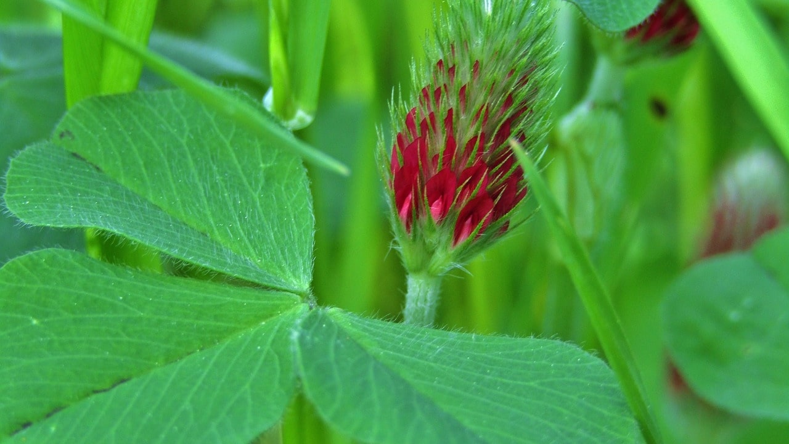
Now find how far the red petal located at [405, 192] is from the green leaflet located at [174, 185].
Answer: 19mm
